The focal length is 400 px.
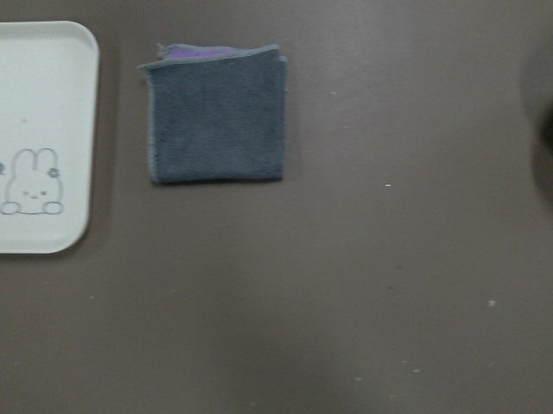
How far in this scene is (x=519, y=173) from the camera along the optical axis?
36.6cm

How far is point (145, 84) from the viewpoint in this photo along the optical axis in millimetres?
392

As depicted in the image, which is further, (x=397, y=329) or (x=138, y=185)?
(x=138, y=185)

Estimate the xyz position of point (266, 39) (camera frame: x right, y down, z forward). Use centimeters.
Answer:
(-1.1, -16.3, 39.1)

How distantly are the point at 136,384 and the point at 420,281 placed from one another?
10.66 inches

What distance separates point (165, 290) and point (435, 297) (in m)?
0.24

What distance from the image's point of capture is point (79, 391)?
1.181 ft

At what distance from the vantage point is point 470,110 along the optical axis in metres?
0.37

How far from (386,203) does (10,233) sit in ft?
1.17

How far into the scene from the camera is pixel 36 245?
0.38m

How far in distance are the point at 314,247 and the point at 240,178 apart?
0.09m

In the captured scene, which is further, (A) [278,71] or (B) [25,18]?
(B) [25,18]

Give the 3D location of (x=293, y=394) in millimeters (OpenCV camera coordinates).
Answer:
(14, 167, 353)

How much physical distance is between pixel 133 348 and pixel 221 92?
0.816 ft

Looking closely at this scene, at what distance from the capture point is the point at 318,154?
0.38m

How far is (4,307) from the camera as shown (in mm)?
371

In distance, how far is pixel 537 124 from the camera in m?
0.37

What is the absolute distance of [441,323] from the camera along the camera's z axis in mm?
354

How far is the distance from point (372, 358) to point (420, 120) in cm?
22.2

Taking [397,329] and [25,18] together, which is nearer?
[397,329]

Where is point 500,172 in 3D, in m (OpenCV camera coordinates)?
(0.205, -0.031, 0.367)
